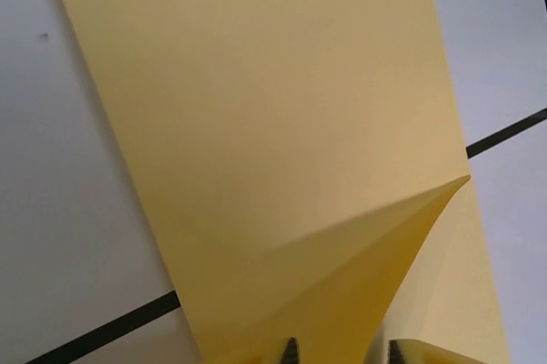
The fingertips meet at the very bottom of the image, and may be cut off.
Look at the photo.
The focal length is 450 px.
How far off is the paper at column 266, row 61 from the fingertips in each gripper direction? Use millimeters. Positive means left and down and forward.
[+18, -55, +39]
